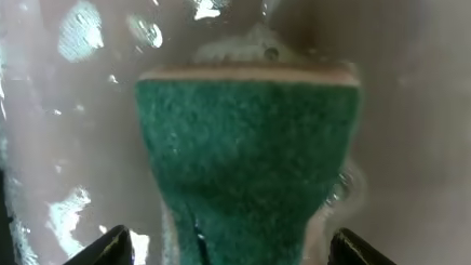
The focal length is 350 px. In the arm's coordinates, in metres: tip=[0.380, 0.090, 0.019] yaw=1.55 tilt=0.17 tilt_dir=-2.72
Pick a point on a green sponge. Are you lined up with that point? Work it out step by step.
Green sponge: at (247, 123)
Spot straight below the gripper: (228, 246)
Gap right in the picture: about 0.005 m
Gap up in the picture: about 0.038 m
Picture right, in the arm's axes = (cos(yaw), sin(yaw)) = (cos(1.55), sin(1.55)) = (0.021, 1.000)
Picture up, in the arm's axes = (-sin(yaw), cos(yaw)) = (-1.000, 0.021)
Move = gap right * picture right + gap up * picture up = 0.005 * (0.021, 1.000) + 0.038 * (-1.000, 0.021) = (-0.038, 0.006) m
Target = tip + move = (0.380, 0.090) + (-0.038, 0.006) = (0.342, 0.096) m
Length of the move = sqrt((-0.038)^2 + 0.006^2) = 0.038 m
Lined up (within 0.02 m)? 0.038 >= 0.02, so no
